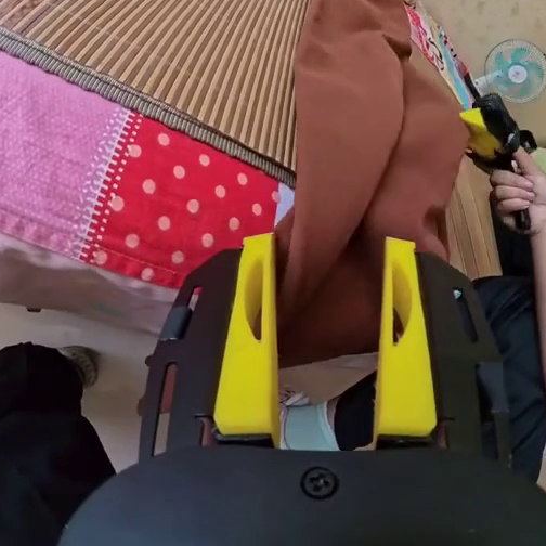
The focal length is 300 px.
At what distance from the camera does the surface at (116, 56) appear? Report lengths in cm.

18 centimetres.

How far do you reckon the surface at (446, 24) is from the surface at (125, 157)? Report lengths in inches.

81 inches.

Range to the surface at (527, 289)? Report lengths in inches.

16 inches.

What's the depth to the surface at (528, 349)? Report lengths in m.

0.36 metres.

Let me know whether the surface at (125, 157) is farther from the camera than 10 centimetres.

Yes.

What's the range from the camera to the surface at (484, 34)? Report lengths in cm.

118 centimetres.

